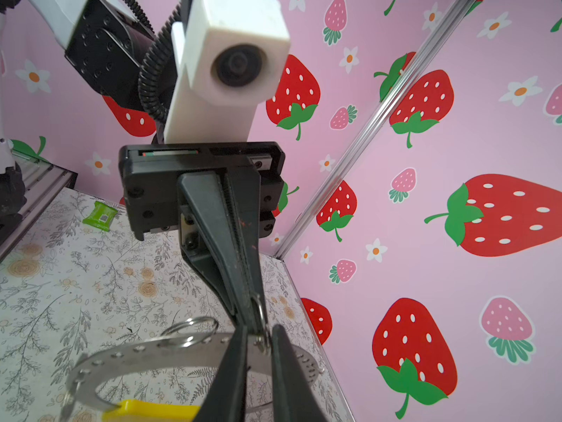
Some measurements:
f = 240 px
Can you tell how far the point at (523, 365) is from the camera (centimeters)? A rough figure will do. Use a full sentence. The point at (523, 365) lies at roughly 44 centimeters from the camera.
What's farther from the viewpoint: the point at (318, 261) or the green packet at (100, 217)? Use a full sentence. Of the point at (318, 261) and the green packet at (100, 217), the one farther from the camera is the point at (318, 261).
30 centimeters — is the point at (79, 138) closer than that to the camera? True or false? false
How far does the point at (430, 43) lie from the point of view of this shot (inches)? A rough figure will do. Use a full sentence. The point at (430, 43) lies at roughly 29 inches from the camera.
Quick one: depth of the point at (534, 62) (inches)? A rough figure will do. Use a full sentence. The estimated depth of the point at (534, 62) from the camera is 22 inches.
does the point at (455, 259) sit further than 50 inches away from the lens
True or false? false
